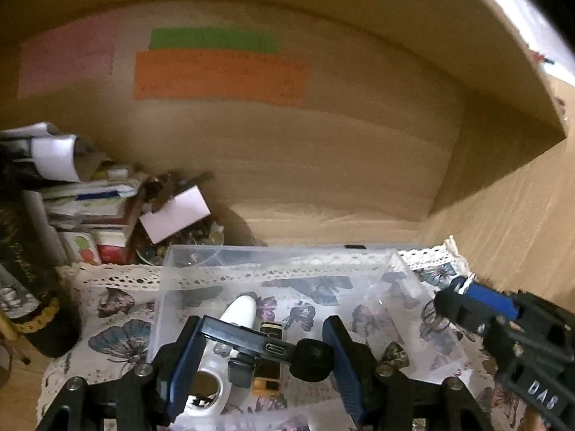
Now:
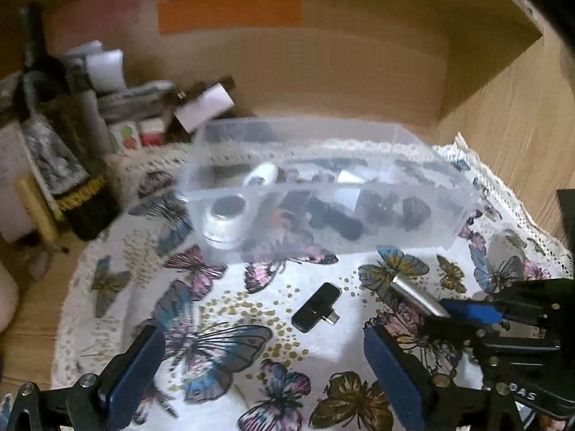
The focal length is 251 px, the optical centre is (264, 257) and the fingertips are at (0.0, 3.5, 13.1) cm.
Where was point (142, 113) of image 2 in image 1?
[99, 224]
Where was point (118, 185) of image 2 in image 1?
[76, 295]
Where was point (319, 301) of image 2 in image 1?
out of view
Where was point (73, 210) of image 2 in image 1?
[29, 333]
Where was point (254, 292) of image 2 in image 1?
out of view
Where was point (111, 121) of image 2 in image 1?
[63, 230]
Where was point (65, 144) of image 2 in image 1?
[9, 273]
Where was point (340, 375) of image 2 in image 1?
out of view
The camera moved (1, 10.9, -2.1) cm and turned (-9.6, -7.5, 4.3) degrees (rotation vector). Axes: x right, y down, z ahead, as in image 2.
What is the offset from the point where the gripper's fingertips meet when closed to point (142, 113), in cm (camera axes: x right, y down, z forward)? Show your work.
Same point in image 1: (99, 224)
Lens distortion: too large to triangulate
Depth ≈ 22.2 cm
Right of the camera ≈ -13.7 cm
Down from the camera ≈ -16.1 cm
From the fingertips = (right, down, depth) − fingertips = (-13.7, -16.1, 22.2) − (0.0, 3.5, 13.1) = (-13.7, -19.6, 9.1) cm
Between the fingers? no
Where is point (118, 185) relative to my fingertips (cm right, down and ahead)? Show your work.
Same point in image 1: (76, 295)
Lens distortion: too large to triangulate
Depth ≈ 26.8 cm
Right of the camera ≈ -18.5 cm
Down from the camera ≈ -9.1 cm
From the fingertips = (right, down, depth) − fingertips = (-18.5, -9.1, 26.8) − (0.0, 3.5, 13.1) = (-18.5, -12.6, 13.7) cm
Between the fingers? no
